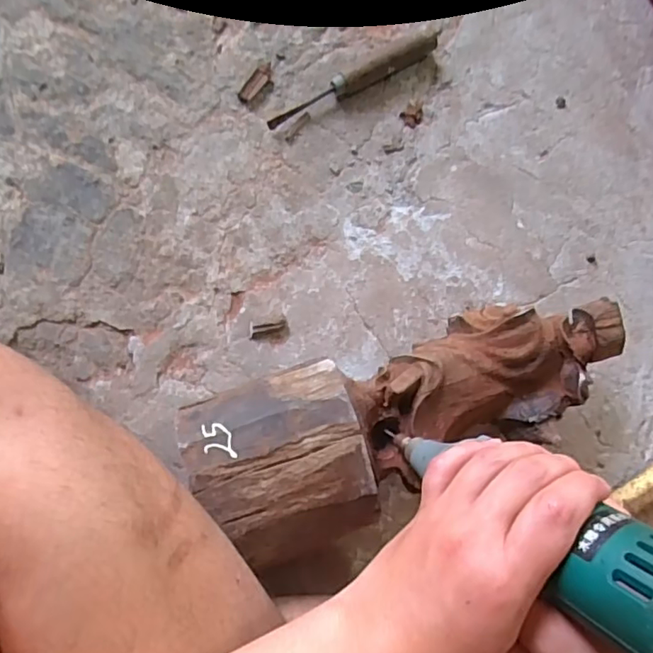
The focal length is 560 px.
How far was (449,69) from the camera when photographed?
51.5 cm

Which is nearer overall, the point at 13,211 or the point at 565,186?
the point at 13,211

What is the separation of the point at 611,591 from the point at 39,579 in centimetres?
22.7

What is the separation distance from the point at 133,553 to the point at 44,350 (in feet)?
0.864

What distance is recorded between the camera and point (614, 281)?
0.517 m

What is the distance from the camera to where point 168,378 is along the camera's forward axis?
46.1cm

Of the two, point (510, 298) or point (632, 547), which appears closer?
point (632, 547)

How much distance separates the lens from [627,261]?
1.707 ft

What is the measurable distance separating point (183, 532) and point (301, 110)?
36.8cm

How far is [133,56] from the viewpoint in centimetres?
48.1

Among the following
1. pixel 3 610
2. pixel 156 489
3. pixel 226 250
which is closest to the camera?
pixel 3 610

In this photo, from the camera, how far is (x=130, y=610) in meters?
0.242

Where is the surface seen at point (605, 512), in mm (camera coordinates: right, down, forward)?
(126, 84, 250)

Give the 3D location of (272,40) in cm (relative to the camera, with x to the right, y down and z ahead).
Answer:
(-4.9, -25.7, 49.7)

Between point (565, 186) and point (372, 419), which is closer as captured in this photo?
point (372, 419)

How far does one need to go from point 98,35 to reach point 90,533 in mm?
428

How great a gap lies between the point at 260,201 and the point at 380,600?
0.337 meters

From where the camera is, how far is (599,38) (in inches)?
20.76

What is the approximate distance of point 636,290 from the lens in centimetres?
52.1

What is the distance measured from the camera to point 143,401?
45.5cm

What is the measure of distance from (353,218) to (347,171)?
0.141 feet

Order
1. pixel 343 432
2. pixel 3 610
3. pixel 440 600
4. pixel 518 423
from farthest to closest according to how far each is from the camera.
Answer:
pixel 518 423 > pixel 343 432 > pixel 440 600 > pixel 3 610

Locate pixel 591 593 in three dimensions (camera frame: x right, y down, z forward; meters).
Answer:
(0.109, 0.109, 0.228)
